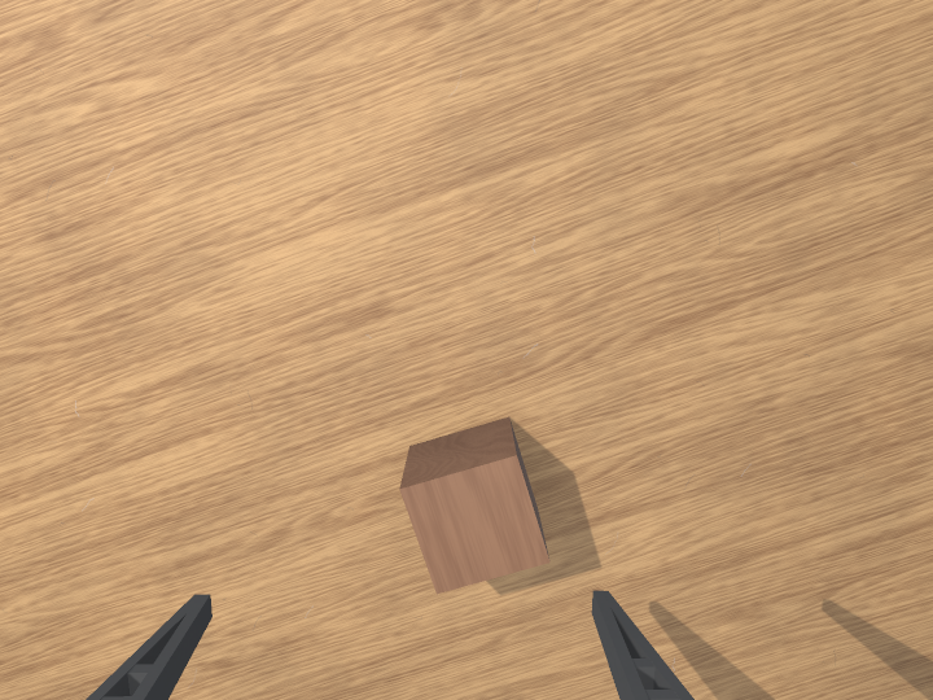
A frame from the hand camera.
The horizontal and vertical correction to target point <881, 9> is 24 cm to the right and 19 cm up.
Out of point <783, 202> and the cube @ <473, 506>, the TCP is closer to the cube @ <473, 506>.
The TCP must translate sideways to align with point <570, 354>, by 8 cm to the right.
In the gripper's forward direction, the gap from the tips to point <881, 9> measures 26 cm.
